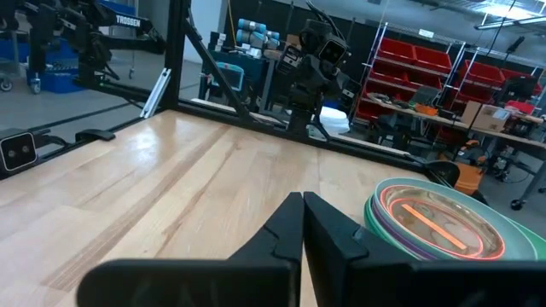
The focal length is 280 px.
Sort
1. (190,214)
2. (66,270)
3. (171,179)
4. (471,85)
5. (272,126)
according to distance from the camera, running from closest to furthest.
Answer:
1. (66,270)
2. (190,214)
3. (171,179)
4. (272,126)
5. (471,85)

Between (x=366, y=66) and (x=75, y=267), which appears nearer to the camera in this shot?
(x=75, y=267)

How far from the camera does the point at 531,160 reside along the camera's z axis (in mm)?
3351

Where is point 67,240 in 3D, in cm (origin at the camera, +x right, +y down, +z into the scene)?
(-21.3, 8.7, 28.1)

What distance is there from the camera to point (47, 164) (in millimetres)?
397

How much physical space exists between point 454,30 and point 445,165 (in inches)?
177.44

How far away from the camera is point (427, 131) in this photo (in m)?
3.35

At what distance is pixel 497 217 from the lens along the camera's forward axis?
0.40 m

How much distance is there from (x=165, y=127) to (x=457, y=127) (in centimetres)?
312.0

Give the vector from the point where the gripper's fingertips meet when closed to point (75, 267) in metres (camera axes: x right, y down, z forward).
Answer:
(-0.197, 0.086, 0.146)

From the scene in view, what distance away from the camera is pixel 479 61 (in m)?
4.13

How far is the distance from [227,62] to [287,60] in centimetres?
237.2

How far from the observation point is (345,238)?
6.8 cm

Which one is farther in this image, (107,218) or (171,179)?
(171,179)

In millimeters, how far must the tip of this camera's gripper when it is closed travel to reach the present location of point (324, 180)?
466

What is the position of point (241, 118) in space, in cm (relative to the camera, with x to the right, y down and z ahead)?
(-8.8, -10.1, 74.8)

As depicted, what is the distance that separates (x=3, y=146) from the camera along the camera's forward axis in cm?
33.7

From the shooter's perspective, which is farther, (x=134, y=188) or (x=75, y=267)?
(x=134, y=188)

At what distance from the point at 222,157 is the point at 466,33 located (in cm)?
498.4

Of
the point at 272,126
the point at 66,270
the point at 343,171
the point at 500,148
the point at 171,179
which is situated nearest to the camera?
the point at 66,270

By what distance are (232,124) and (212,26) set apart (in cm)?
414.5

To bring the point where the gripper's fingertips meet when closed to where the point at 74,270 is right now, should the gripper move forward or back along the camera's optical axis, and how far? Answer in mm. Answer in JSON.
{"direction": "forward", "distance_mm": 143}

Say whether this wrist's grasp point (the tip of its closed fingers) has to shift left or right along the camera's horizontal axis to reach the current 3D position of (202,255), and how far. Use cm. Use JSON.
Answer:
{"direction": "left", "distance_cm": 9.0}

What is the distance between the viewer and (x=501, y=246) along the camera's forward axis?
1.130 ft

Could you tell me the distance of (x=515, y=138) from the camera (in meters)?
2.87

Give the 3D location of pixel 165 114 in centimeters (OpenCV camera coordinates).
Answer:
(-28.3, -10.6, 71.2)

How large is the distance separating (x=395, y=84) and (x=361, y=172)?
12.887ft
